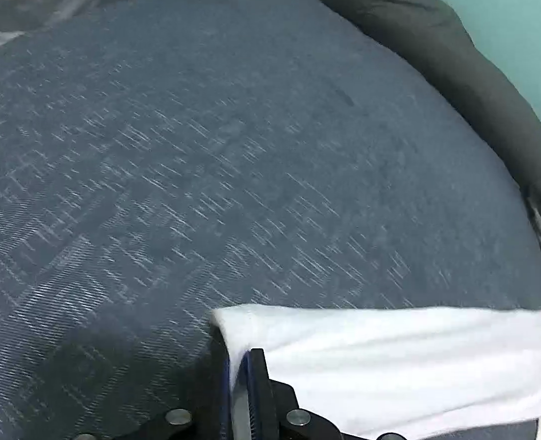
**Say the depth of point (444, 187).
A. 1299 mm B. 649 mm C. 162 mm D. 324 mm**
D. 324 mm

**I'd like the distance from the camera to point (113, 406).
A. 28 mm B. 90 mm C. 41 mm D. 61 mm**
B. 90 mm

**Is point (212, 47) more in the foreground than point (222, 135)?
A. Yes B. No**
B. No

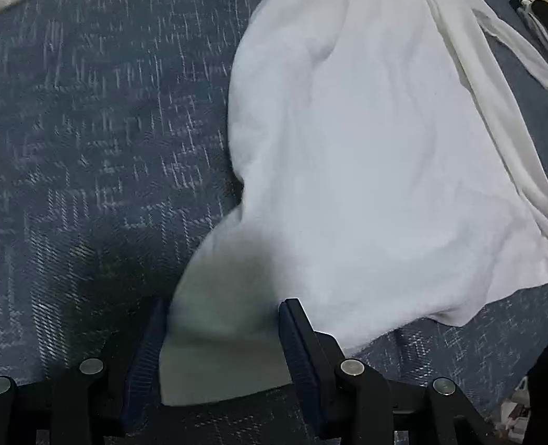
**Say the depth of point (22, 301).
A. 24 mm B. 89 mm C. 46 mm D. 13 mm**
B. 89 mm

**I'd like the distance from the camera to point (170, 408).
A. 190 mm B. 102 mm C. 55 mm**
B. 102 mm

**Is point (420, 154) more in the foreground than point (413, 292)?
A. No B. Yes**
A. No

